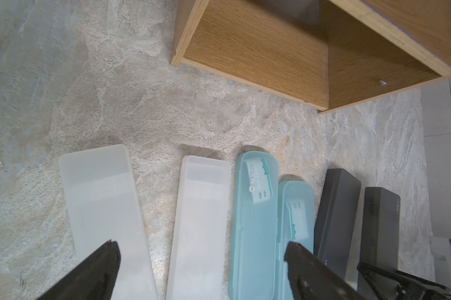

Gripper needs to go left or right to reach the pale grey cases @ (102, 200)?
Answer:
Left for the pale grey cases @ (102, 200).
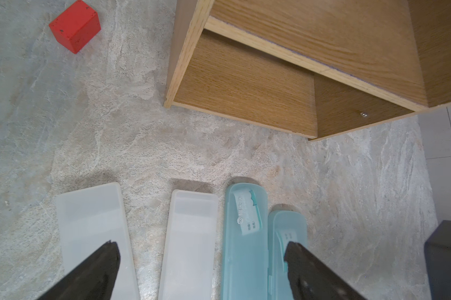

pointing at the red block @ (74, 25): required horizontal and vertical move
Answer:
I'd say 0.169 m to the left and 0.114 m up.
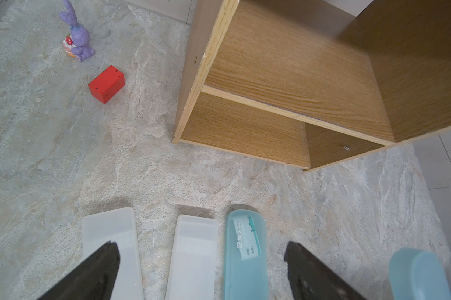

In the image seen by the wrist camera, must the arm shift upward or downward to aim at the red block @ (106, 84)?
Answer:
Needs to go up.
